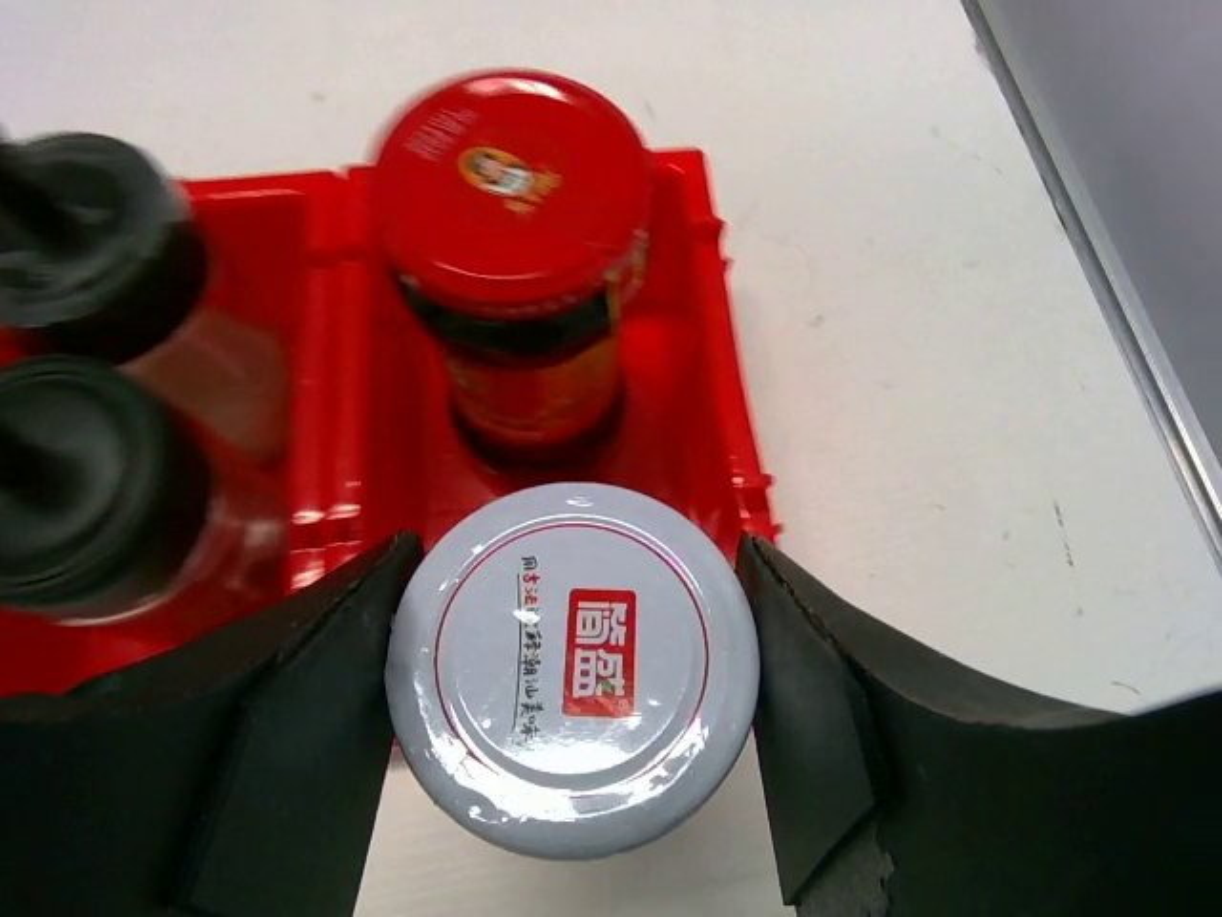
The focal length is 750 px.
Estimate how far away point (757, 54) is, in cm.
36.3
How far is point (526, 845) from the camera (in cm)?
11.0
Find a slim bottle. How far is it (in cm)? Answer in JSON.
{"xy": [104, 256], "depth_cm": 18.8}
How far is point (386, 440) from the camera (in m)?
0.230
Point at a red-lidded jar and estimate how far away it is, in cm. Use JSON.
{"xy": [510, 190], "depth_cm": 16.8}
